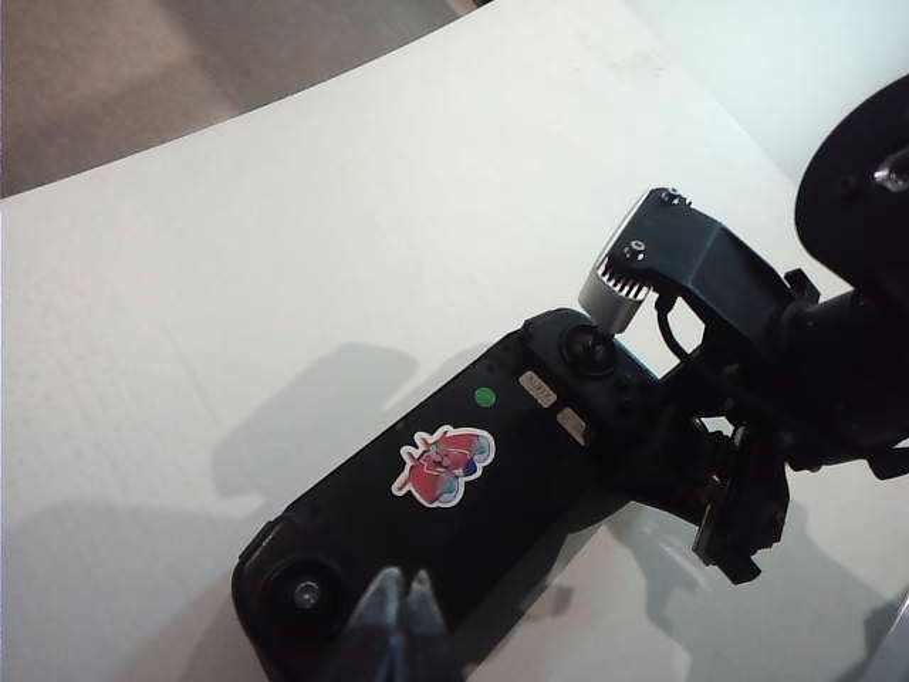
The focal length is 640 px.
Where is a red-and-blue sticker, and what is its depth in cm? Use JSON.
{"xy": [449, 458], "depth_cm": 29.1}
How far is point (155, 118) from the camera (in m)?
1.225
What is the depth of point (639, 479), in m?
0.303
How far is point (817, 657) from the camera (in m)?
0.344
